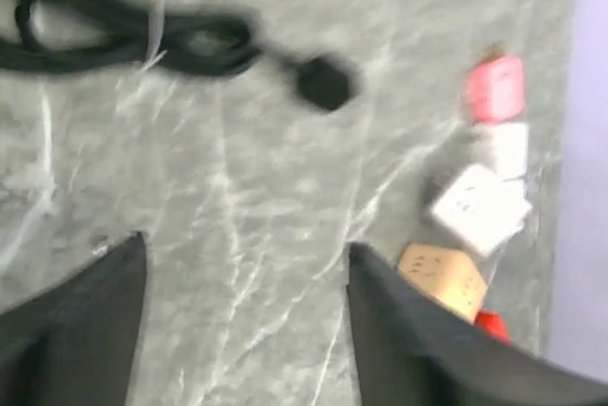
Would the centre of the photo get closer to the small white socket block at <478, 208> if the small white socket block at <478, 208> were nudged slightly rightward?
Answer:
No
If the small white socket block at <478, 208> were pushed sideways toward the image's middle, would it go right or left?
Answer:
Left
